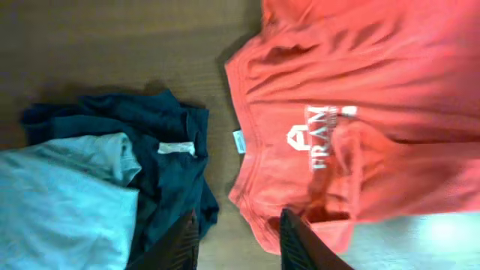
1. Where is the dark navy garment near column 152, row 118 left-right relative to the gripper fingers, and how far?
left: 12.3 cm
2. Q: how far are the fingertips from the cloth near column 69, row 206?
~27.8 cm
3. remaining fingertip advance to the dark navy garment?
~24.5 cm
